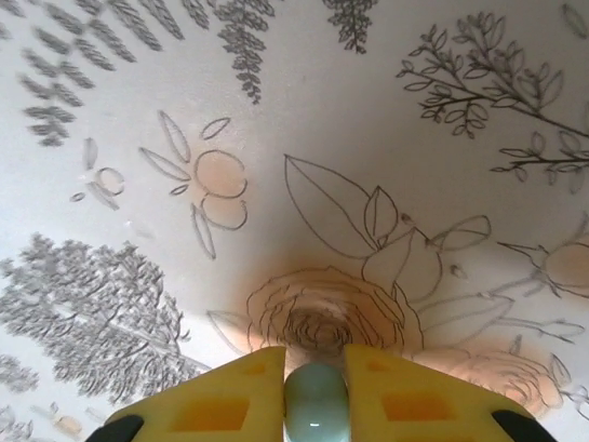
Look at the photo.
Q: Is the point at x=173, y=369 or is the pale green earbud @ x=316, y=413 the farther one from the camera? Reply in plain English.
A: Farther: the point at x=173, y=369
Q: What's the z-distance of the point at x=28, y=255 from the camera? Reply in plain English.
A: That's 105 millimeters.
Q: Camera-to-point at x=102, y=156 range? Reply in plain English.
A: Close to 85 millimeters.
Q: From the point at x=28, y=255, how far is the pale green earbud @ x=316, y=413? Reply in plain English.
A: Just about 78 millimeters.
